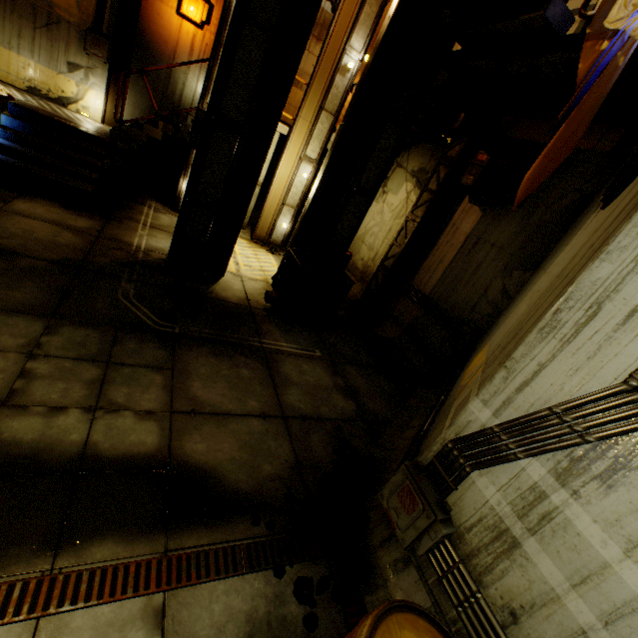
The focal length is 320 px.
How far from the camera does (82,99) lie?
31.6 ft

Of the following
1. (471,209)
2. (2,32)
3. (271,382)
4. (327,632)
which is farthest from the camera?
(2,32)

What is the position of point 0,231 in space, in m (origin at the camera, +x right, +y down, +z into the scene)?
(-5.24, -1.45, 5.26)

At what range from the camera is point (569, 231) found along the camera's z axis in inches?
203

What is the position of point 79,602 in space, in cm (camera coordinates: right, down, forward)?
(-165, 195, 221)

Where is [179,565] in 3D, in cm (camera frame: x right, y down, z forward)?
(-114, 201, 262)

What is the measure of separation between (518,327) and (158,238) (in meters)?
7.68

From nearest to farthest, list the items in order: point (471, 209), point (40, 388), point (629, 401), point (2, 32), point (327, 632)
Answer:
point (629, 401) < point (327, 632) < point (40, 388) < point (471, 209) < point (2, 32)

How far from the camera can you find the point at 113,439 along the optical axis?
3.25 meters

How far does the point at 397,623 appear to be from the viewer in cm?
189

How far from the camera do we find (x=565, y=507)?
2205 millimetres

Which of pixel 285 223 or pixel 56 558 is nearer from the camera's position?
pixel 56 558

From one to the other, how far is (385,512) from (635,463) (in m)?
2.12

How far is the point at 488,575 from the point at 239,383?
3516mm

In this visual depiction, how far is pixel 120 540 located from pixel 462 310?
693 centimetres

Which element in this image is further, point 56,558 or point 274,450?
point 274,450

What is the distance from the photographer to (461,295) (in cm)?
725

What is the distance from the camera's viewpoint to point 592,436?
213cm

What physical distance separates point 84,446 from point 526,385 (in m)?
4.01

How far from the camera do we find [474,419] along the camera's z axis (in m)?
2.87

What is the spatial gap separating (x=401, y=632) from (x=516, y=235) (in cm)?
676

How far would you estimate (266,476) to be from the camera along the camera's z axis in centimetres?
366
